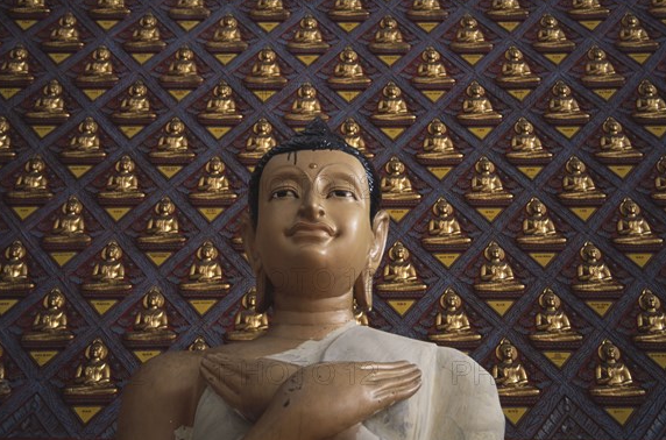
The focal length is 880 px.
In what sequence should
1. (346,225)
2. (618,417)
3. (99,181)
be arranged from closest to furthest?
(346,225), (618,417), (99,181)

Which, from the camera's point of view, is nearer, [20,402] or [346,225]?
[346,225]

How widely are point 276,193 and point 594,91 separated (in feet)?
10.5

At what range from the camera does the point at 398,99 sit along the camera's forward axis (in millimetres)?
5513

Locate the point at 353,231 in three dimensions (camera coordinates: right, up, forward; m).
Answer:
(0.07, -0.04, 2.96)

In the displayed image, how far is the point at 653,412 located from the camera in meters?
4.36

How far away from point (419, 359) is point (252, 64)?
3381mm

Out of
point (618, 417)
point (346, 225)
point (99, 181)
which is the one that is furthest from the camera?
point (99, 181)

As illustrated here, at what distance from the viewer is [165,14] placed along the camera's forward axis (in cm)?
594

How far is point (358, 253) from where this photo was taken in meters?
2.99

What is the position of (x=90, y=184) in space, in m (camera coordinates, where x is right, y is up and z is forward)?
(-1.43, 0.21, 5.19)

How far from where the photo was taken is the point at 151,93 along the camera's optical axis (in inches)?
220

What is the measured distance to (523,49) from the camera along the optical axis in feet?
18.9

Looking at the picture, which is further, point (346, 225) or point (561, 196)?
point (561, 196)

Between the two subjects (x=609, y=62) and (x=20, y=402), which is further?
(x=609, y=62)

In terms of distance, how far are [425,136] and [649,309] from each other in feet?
5.38

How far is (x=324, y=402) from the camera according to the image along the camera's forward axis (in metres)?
2.40

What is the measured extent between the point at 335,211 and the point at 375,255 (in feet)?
1.32

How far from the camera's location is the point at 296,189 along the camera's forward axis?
3.02 m

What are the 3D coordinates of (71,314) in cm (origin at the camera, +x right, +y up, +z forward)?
(-140, -51, 471)

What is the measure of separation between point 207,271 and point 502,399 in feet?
5.58

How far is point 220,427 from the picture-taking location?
2594 millimetres

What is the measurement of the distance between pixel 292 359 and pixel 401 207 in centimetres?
246
